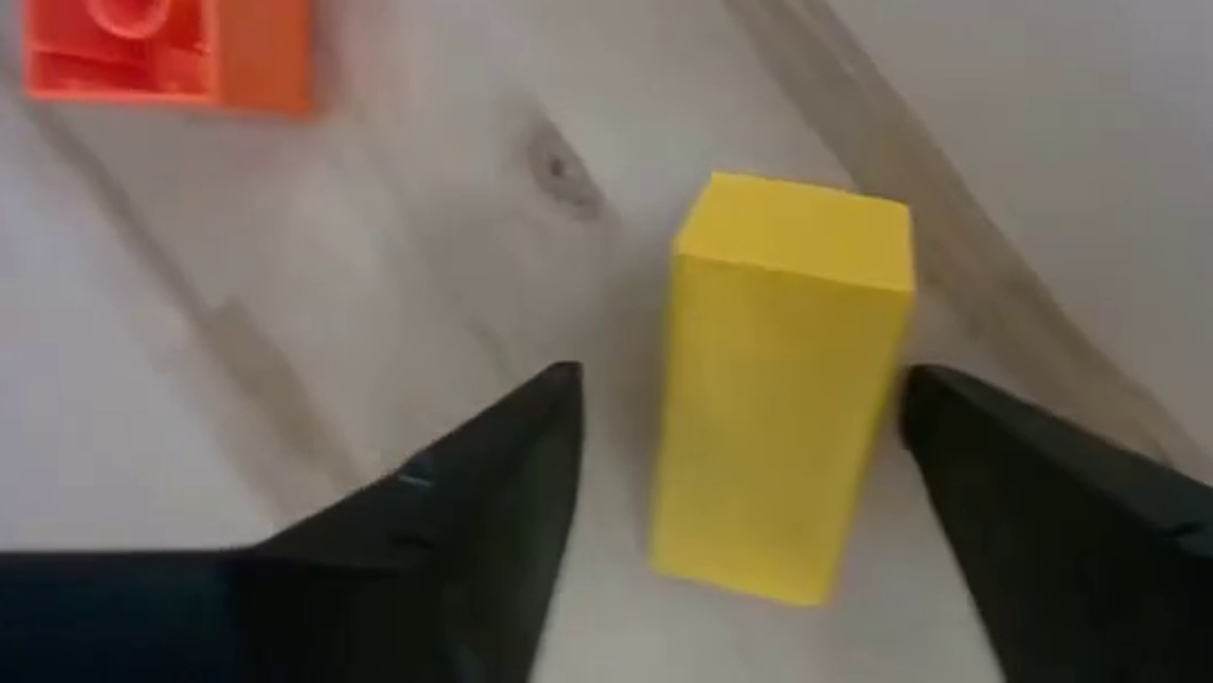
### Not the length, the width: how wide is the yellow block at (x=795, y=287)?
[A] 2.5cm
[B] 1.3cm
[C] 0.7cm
A

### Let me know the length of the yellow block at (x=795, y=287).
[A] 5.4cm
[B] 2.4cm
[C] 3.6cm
A

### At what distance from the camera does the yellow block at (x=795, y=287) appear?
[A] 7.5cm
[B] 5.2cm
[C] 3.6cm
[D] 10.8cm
A

